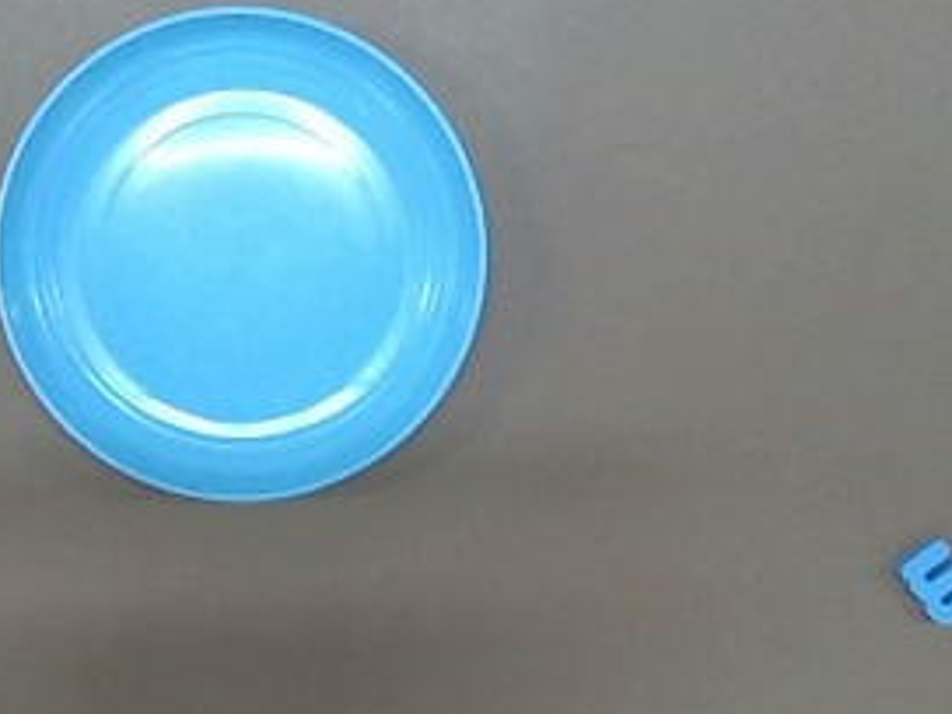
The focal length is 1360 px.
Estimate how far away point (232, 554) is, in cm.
58.5
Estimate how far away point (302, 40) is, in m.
0.535
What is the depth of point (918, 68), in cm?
56.4
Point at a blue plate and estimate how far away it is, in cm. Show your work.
Pixel: (236, 236)
Edge pixels: (239, 8), (239, 498)
Size in pixels = 498 - 8 = 490 px
Physical size ~ 19.7 cm
Depth = focal length * physical size / size in pixels = 1360 * 19.7 / 490 = 54.7 cm
